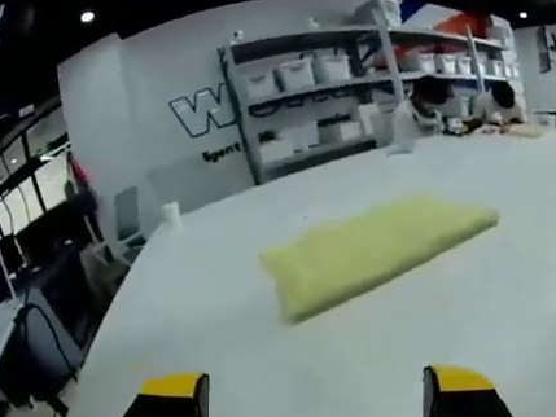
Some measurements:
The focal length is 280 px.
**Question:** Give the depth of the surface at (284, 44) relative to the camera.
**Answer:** 232.6 centimeters

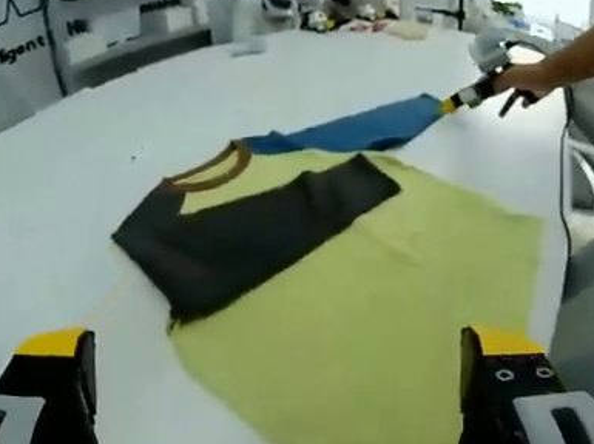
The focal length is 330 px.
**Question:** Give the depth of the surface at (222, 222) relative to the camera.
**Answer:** 35.1 centimeters

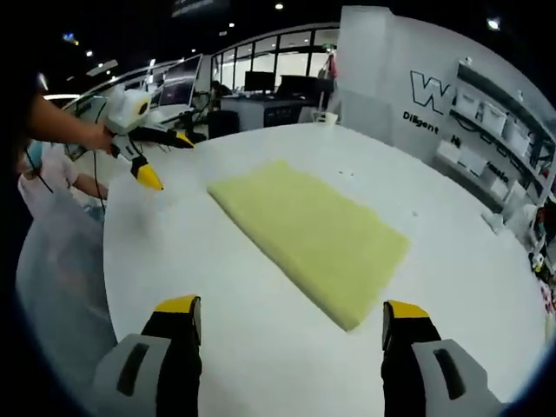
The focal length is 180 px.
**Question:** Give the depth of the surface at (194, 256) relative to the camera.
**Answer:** 24.3 centimeters

